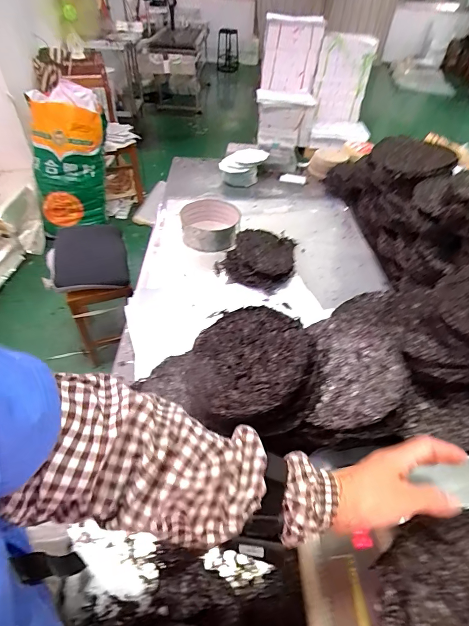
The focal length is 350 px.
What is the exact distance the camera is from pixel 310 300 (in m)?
1.033

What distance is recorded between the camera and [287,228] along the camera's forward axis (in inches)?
49.39

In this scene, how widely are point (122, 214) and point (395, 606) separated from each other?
2447mm

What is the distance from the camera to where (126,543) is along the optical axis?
1.967 ft

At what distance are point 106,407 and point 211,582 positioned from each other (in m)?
0.441

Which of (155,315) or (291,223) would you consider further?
(291,223)

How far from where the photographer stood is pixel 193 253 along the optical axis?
3.805 ft

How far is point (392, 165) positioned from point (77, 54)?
2088mm

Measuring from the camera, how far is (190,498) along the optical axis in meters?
0.287

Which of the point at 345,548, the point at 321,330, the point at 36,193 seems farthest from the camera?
the point at 36,193

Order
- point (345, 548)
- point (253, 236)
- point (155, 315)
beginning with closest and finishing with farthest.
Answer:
point (345, 548) → point (155, 315) → point (253, 236)

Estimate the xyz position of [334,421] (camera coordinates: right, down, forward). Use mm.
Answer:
(151, 163, 533)

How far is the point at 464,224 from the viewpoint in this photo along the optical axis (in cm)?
71.7

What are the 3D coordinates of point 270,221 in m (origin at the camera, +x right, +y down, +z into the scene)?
(0.130, -0.332, 1.275)

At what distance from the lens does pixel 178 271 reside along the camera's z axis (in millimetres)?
1103

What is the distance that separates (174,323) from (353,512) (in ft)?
2.399

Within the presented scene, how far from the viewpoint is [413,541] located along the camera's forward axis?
33.5 cm

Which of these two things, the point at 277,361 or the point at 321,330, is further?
the point at 321,330

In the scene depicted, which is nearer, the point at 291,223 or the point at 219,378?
the point at 219,378

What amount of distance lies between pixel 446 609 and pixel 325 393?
29.2 cm

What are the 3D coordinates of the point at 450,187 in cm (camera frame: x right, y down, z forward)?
(44.5, -25.9, 72.6)

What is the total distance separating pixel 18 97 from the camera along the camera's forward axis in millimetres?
1822

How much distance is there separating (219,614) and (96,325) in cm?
148.3
